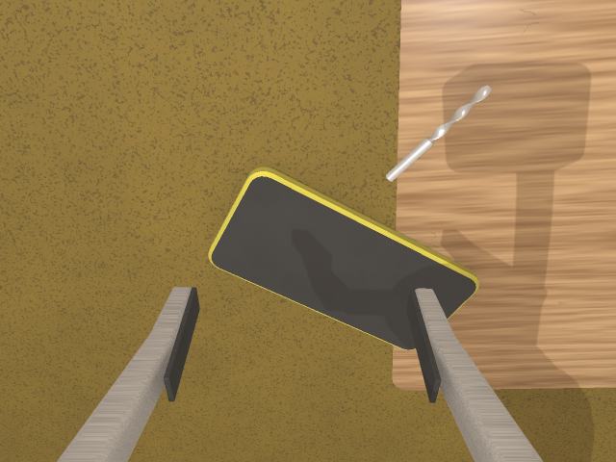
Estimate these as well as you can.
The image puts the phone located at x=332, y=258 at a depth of 10.0 inches.
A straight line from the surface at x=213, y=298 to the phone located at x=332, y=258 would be 3.3 inches long.
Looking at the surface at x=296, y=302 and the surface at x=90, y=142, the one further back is the surface at x=296, y=302.
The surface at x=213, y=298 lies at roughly 11.3 inches from the camera.
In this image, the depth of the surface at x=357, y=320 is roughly 11.1 inches.
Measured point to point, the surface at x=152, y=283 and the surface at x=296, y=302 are 3.6 inches apart.
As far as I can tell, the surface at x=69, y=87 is 8.6 inches from the camera.
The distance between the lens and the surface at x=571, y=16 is 7.5 inches.
